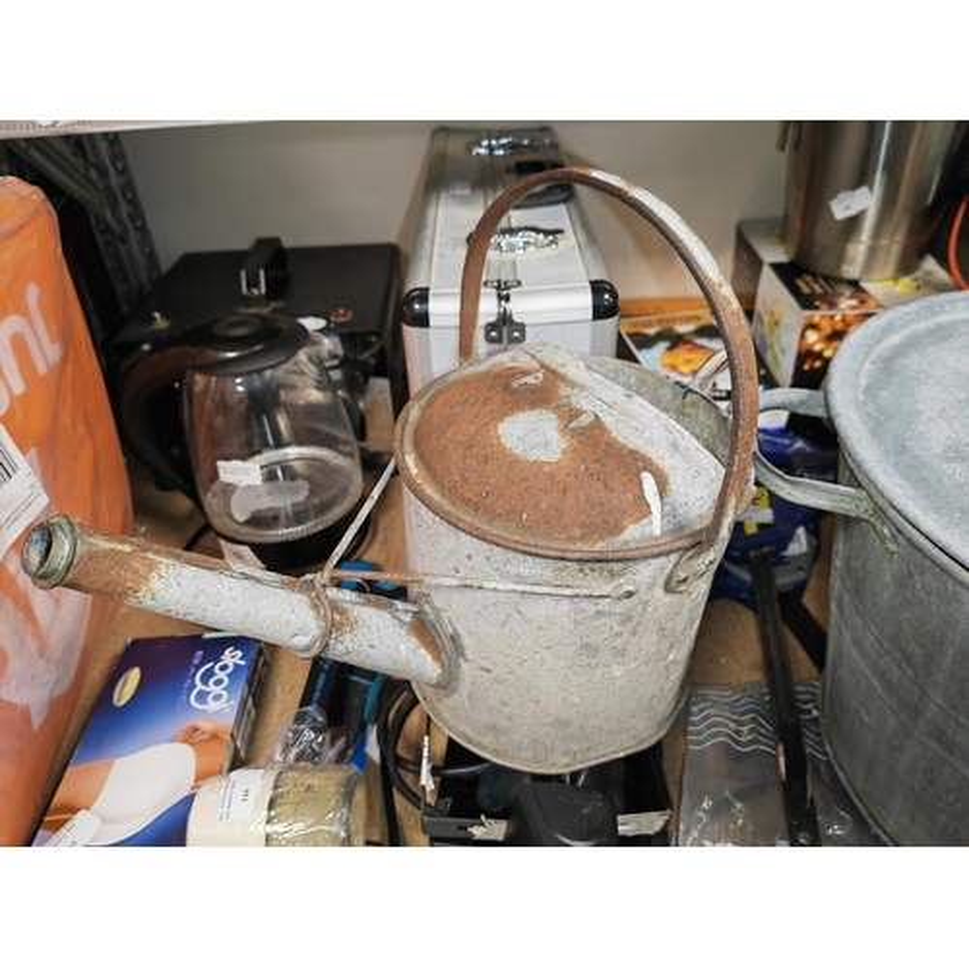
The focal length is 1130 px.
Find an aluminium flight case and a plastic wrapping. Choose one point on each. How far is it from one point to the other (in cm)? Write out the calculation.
Aluminium flight case: pixel (518, 260), depth ≈ 93.9 cm
Plastic wrapping: pixel (754, 774), depth ≈ 89.4 cm
Offset across the image ≈ 45.4 cm
Depth offset = 93.9 - 89.4 = 4.5 cm
Distance = √(offset across the image² + depth offset²) = √(45.4² + 4.5²) = 45.6 cm
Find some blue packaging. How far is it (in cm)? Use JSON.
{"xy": [157, 741], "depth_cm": 87.1}
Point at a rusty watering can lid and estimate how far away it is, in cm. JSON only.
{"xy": [553, 460], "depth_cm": 70.7}
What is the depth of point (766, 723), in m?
0.925
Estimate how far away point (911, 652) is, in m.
0.743
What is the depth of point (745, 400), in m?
0.655
